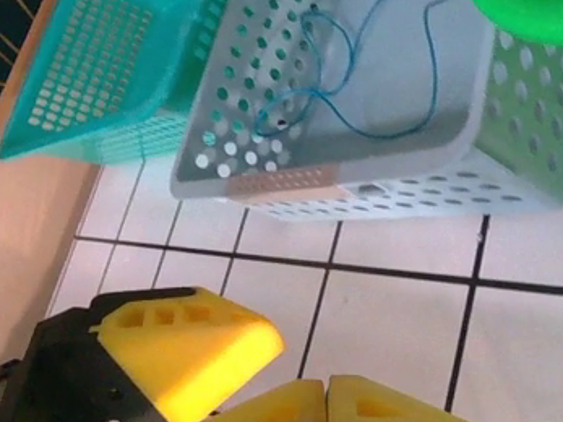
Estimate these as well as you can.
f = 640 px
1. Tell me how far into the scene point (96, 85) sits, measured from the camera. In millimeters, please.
686 mm
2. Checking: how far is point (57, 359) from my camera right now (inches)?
8.9 in
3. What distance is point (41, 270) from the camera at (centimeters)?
74.8 cm
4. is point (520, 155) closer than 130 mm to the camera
No
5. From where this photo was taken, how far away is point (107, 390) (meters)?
0.236 m
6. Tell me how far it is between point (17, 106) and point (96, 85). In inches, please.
3.3 in
